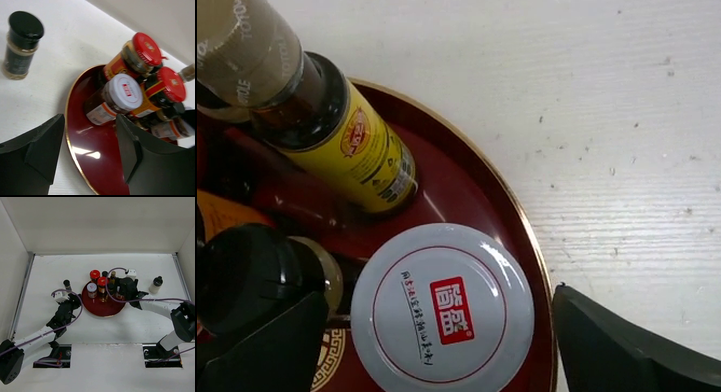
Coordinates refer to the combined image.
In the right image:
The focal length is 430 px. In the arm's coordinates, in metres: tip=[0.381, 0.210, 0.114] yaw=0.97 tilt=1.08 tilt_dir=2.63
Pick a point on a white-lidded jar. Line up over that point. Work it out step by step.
White-lidded jar: pixel (441, 315)
Spot straight below the gripper: (438, 298)
Gap right in the image ~ 0.003 m
Gap up in the image ~ -0.005 m
Image right, in the arm's axes = (cos(yaw), sin(yaw)) = (cos(0.97), sin(0.97)) = (0.565, 0.825)
Image up, in the arm's axes = (-sin(yaw), cos(yaw)) = (-0.825, 0.565)
Move = gap right * image right + gap up * image up = 0.003 * (0.565, 0.825) + (-0.005) * (-0.825, 0.565) = (0.006, 0.000) m
New position = tip + move = (0.381, 0.210) + (0.006, 0.000) = (0.387, 0.210) m
Length of the move = sqrt(0.006**2 + 0.000**2) = 0.006 m
Lined up already (within 0.02 m)? 0.006 < 0.02, so yes
